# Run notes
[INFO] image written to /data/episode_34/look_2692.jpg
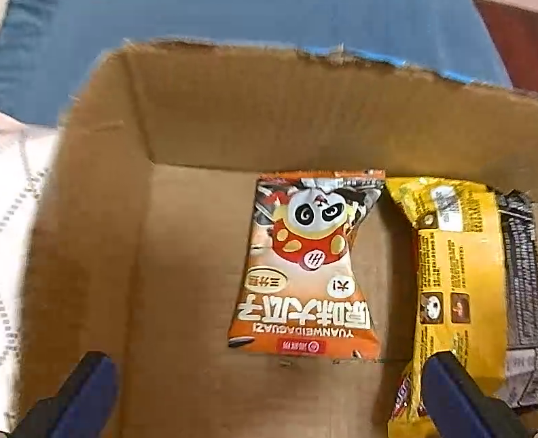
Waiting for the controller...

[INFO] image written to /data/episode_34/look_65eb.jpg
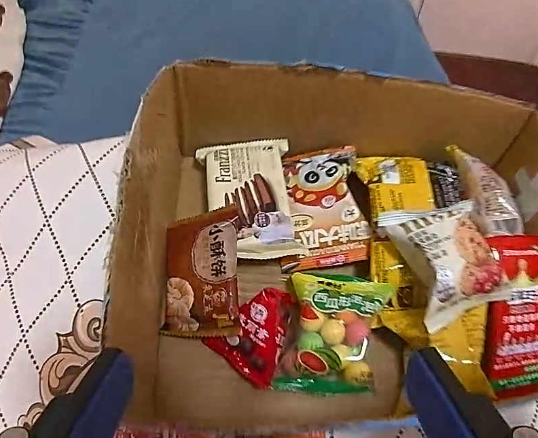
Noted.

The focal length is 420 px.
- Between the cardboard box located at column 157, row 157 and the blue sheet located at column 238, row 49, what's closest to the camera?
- The cardboard box.
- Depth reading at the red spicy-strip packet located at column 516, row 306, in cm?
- Roughly 26.7 centimetres.
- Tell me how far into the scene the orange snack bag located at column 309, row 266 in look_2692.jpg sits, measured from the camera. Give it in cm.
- Roughly 21.7 centimetres.
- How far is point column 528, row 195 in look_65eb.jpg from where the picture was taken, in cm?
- Roughly 32.1 centimetres.
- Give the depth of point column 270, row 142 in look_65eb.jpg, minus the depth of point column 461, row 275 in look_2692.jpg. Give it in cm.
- 13.1 centimetres.
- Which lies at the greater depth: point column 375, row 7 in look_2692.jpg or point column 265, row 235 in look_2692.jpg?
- Point column 375, row 7 in look_2692.jpg.
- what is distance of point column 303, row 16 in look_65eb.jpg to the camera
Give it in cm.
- Roughly 101.8 centimetres.
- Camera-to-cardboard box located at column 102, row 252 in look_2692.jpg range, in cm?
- Roughly 18.0 centimetres.
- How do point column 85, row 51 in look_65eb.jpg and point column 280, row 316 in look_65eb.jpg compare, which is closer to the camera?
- Point column 280, row 316 in look_65eb.jpg.
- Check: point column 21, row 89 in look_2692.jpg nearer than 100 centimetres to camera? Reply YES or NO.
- YES.
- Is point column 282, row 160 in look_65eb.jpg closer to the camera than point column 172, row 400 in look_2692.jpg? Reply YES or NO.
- NO.
